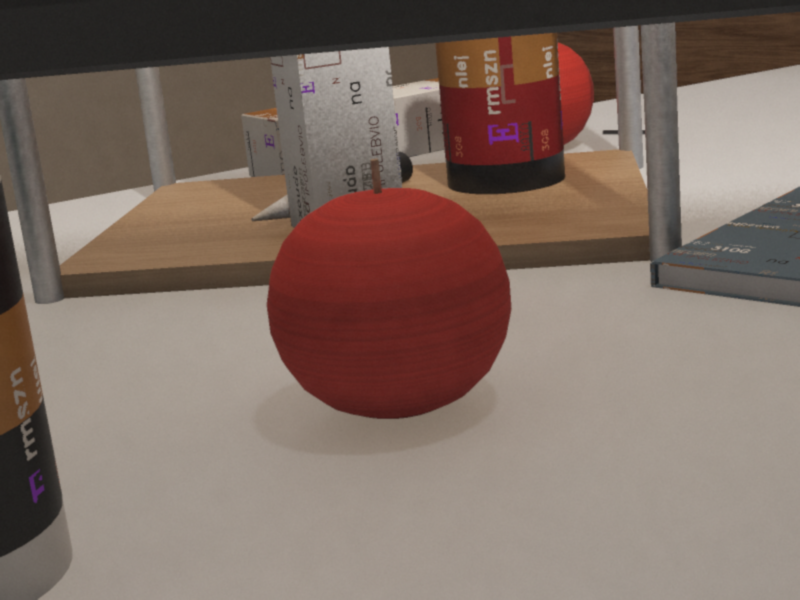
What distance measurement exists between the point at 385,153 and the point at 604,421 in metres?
0.23

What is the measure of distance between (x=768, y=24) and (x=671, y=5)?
13.391 feet

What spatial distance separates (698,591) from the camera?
0.910ft

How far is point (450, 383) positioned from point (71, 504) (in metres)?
0.11

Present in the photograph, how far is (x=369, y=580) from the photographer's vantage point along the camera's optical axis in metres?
0.30

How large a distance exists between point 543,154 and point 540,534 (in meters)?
0.34

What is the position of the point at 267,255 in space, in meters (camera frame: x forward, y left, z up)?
(0.553, 0.058, 0.020)

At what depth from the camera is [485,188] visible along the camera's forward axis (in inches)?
24.63

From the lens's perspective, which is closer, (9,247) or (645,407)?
(9,247)

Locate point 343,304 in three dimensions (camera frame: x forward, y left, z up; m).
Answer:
(0.353, 0.016, -0.001)

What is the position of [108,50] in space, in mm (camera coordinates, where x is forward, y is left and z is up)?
(179, 42, 36)

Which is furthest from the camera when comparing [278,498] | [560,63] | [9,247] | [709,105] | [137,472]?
[709,105]

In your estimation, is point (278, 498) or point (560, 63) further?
point (560, 63)

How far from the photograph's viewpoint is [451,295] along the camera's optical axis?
356mm

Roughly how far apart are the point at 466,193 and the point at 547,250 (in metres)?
0.11

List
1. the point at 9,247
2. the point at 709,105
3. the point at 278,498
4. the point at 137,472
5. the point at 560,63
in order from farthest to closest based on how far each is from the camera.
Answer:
the point at 709,105 > the point at 560,63 > the point at 137,472 > the point at 278,498 > the point at 9,247

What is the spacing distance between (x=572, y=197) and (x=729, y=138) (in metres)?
0.20

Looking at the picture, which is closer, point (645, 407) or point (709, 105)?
point (645, 407)

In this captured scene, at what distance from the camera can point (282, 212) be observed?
595mm

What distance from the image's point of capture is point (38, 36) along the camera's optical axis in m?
0.18

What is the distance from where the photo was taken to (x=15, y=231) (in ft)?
2.30

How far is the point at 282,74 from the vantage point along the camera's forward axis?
56.4 centimetres

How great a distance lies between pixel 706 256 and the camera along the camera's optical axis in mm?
487
